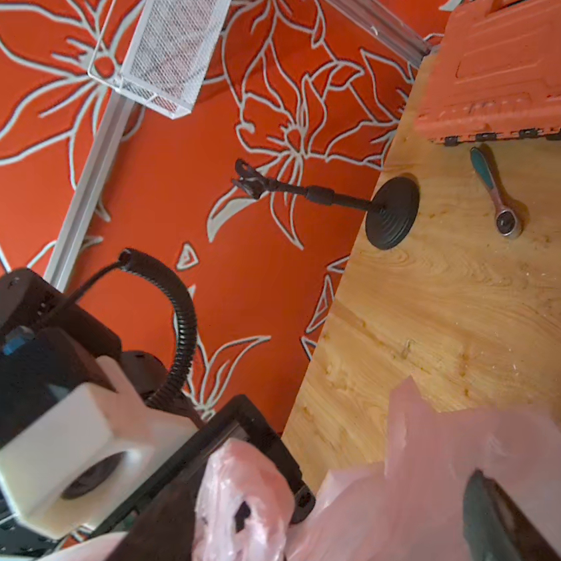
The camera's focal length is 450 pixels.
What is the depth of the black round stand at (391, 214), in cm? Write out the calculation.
Real size ≈ 11.4 cm
Edges: (379, 248), (405, 178)
Size in the image = sqrt((405 - 379)^2 + (248 - 178)^2) = 75 px
Distance = focal length * real size / size in the image = 450 * 11.4 / 75 = 68.4 cm
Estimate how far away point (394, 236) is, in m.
0.697
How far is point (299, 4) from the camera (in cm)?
75.0
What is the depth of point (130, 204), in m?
0.679
